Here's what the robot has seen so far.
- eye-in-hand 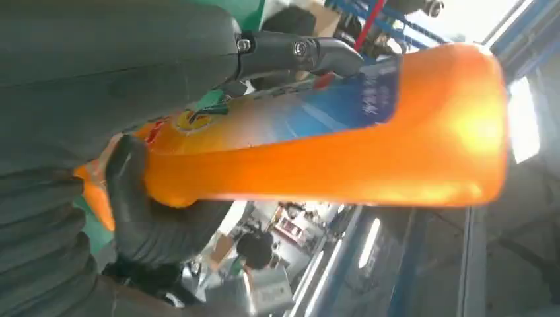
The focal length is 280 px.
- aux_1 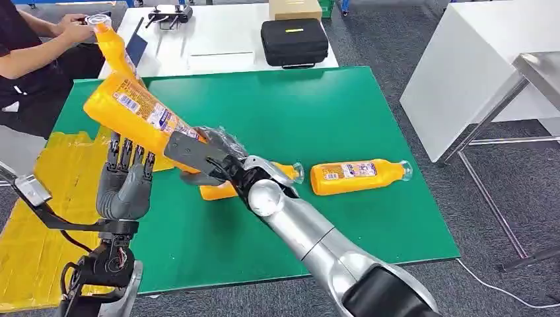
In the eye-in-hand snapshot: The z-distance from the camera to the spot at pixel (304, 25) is 77.9 cm.
